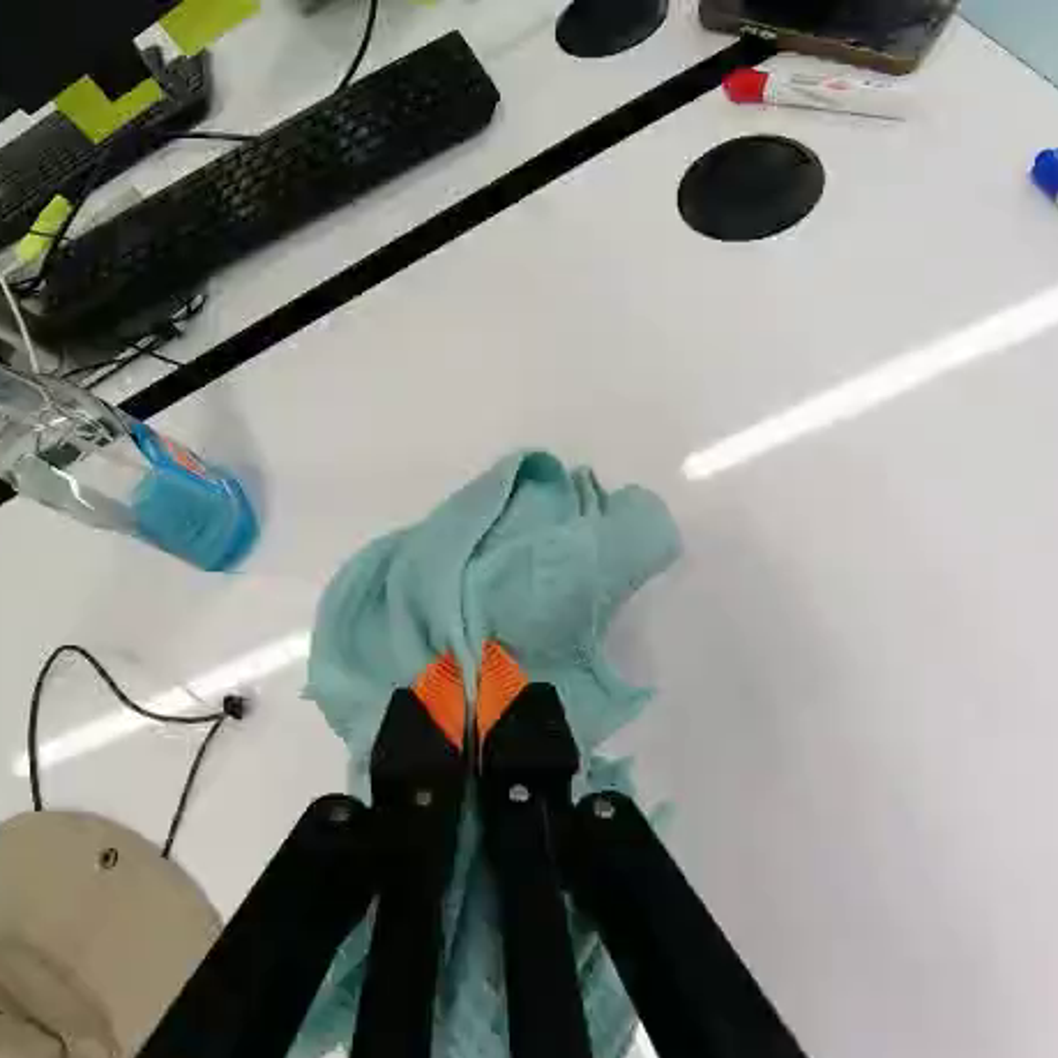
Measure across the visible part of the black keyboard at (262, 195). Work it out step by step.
True span: about 42.5 cm
Opposite edges: (45, 319), (483, 69)
Span in pixels = sqrt((483 - 45)^2 + (319 - 69)^2) = 504 px
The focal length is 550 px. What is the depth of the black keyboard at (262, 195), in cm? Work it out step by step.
Depth = focal length * true span / span in pixels = 550 * 42.5 / 504 = 46.4 cm
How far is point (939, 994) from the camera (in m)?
0.23
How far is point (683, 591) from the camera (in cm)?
30.8
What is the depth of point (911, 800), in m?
0.25
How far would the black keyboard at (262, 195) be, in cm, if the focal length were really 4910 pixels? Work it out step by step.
Depth = focal length * true span / span in pixels = 4910 * 42.5 / 504 = 414.0 cm
